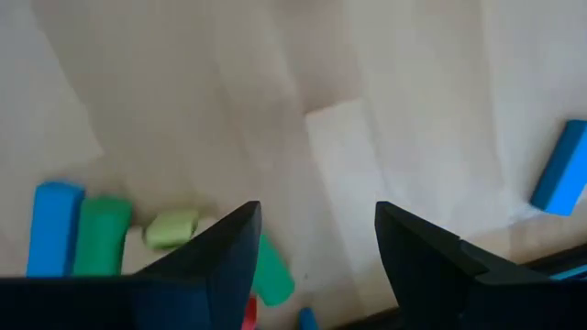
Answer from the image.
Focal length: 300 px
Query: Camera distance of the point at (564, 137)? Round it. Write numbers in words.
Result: Twenty-four centimetres.
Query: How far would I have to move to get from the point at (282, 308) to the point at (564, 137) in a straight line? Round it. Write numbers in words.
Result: Twenty-seven centimetres.
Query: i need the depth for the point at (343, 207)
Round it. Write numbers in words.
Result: Twenty-four centimetres.
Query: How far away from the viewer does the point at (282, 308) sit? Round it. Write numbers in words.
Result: Twenty-six centimetres.
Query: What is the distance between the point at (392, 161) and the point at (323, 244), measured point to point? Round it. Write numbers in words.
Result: Nine centimetres.
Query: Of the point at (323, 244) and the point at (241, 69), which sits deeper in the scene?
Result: The point at (323, 244).
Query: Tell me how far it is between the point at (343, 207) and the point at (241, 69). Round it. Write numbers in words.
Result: Thirteen centimetres.
